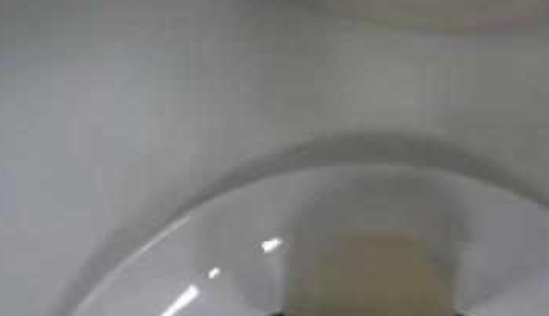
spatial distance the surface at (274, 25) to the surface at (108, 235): 0.134 m
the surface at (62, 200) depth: 0.263 m
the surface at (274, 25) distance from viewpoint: 0.274 m
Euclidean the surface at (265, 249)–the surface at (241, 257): 0.011 m
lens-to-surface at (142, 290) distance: 0.231 m
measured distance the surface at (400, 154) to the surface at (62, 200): 0.167 m
